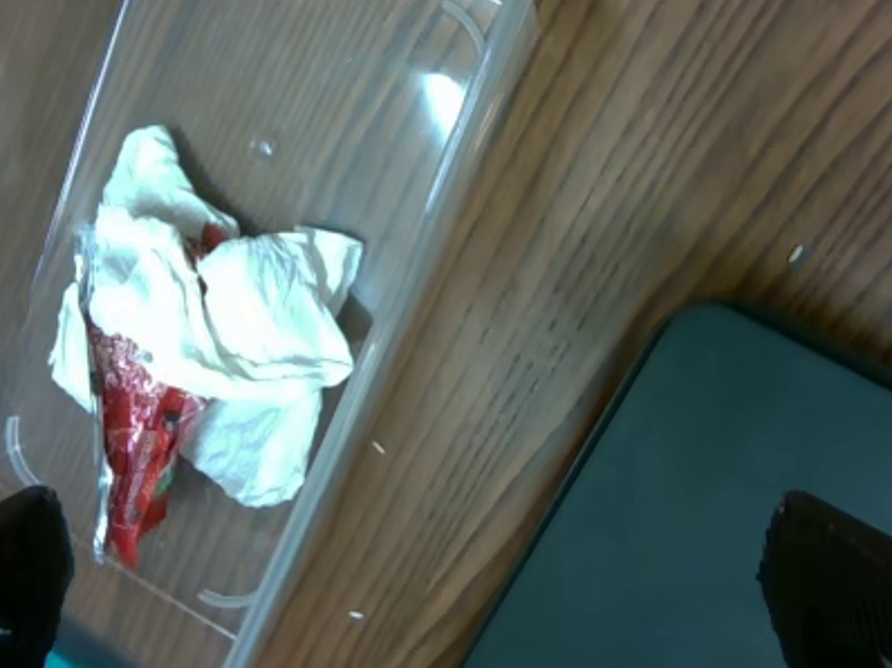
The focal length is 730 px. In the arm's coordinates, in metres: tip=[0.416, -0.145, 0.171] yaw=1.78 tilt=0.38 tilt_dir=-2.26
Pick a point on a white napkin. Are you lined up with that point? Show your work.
White napkin: pixel (243, 341)
Going straight down, the gripper lands at: (535, 295)
Offset right in the picture ≈ -0.100 m
Offset up in the picture ≈ -0.015 m
Picture right, in the arm's axes = (cos(yaw), sin(yaw)) = (cos(1.78), sin(1.78)) = (-0.208, 0.978)
Picture up, in the arm's axes = (-sin(yaw), cos(yaw)) = (-0.978, -0.208)
Move = offset right × picture right + offset up × picture up = -0.100 × (-0.208, 0.978) + (-0.015) × (-0.978, -0.208) = (0.035, -0.095) m
Target = tip + move = (0.416, -0.145) + (0.035, -0.095) = (0.451, -0.240) m
Length of the move = √(0.035² + (-0.095)²) = 0.101 m
Lined up (within 0.02 m)? 0.101 ≥ 0.02, so no
